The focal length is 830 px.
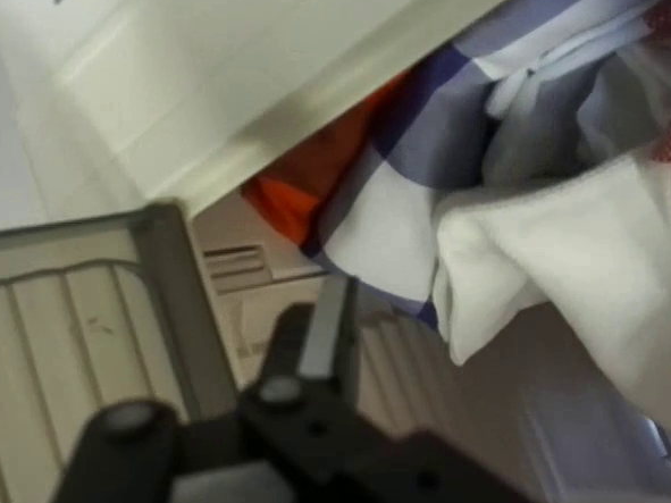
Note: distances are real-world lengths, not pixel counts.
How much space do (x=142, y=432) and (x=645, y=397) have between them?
6.73 inches

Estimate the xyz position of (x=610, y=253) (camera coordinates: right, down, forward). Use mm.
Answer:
(70, 1, 206)

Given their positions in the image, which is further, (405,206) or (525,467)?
(525,467)

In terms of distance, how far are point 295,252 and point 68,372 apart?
10.5 centimetres

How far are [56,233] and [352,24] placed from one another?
0.08 m

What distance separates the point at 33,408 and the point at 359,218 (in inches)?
4.30

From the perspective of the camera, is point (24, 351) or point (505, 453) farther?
point (505, 453)

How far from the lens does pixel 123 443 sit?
0.10 metres

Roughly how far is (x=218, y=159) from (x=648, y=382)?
0.435 feet

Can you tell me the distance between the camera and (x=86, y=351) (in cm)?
18.8

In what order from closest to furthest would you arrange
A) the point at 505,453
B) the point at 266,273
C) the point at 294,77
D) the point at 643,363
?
the point at 294,77, the point at 643,363, the point at 266,273, the point at 505,453

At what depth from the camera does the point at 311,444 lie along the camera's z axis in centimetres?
10.6

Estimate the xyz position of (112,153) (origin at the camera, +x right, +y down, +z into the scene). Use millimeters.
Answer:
(-54, -24, 212)

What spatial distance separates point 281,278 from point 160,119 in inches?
3.37

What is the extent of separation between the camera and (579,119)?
22.7cm

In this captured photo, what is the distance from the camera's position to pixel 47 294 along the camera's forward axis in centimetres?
18.7

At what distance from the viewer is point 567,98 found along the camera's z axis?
0.23 metres

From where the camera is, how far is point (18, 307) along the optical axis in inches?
7.23

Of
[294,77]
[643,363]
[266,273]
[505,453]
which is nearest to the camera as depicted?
[294,77]

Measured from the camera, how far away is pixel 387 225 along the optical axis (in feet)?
0.82

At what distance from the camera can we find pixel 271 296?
26.9cm

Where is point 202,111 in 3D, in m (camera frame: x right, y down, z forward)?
(-0.030, -0.032, 0.194)

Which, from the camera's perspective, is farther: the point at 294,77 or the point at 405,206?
the point at 405,206
